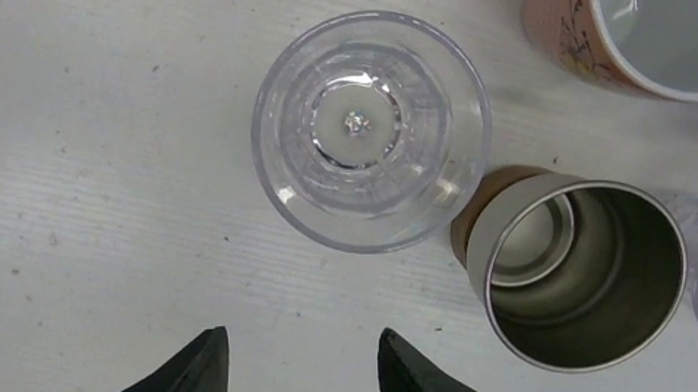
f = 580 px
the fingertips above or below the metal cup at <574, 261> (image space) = below
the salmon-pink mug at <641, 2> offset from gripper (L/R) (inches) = right 6.2
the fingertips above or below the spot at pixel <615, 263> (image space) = below
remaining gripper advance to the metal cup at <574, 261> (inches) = 4.1
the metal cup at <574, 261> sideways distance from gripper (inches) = right 5.5
